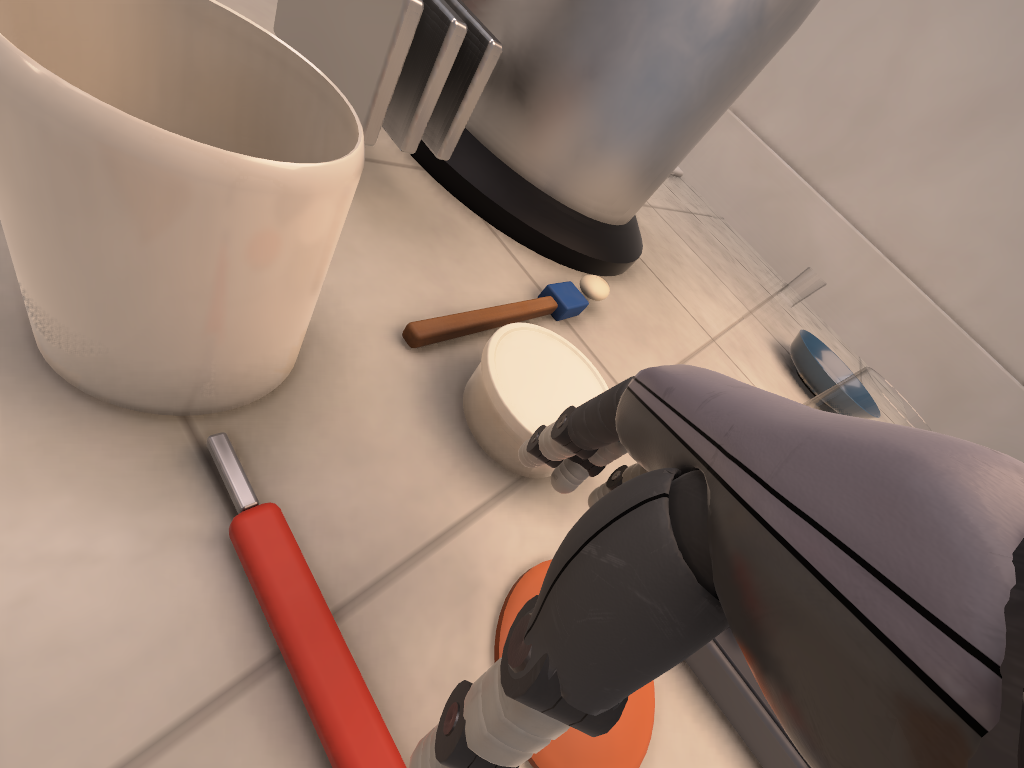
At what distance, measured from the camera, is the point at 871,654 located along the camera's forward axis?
0.131ft

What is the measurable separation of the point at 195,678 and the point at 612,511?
0.176 meters

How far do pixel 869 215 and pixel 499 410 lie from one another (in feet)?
6.341

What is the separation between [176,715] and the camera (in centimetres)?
14.6

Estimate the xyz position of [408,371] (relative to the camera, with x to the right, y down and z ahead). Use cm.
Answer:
(-7.3, -0.9, 29.5)

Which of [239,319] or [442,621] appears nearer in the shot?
[239,319]

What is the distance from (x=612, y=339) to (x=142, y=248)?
0.436 metres

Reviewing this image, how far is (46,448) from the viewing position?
6.59 inches

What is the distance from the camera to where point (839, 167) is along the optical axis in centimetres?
154.4

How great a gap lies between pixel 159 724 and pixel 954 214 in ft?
7.053

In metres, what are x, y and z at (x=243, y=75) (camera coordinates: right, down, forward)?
(-0.119, -0.137, 0.186)

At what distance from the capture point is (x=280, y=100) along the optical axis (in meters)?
0.192

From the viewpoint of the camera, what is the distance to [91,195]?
0.118 meters

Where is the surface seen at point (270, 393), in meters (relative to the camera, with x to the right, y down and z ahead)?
(-0.133, 0.005, 0.231)

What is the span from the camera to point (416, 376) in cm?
29.6

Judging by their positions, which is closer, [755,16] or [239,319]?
[239,319]

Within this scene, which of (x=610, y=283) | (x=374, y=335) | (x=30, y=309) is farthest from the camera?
(x=610, y=283)

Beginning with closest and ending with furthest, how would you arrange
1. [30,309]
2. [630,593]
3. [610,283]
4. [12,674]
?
[630,593] → [12,674] → [30,309] → [610,283]

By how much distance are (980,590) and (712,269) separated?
1.100m

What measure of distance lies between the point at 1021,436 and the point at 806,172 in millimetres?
1176

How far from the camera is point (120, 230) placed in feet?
0.413

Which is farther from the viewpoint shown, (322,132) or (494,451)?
(494,451)

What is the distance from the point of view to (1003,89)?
4.183 feet
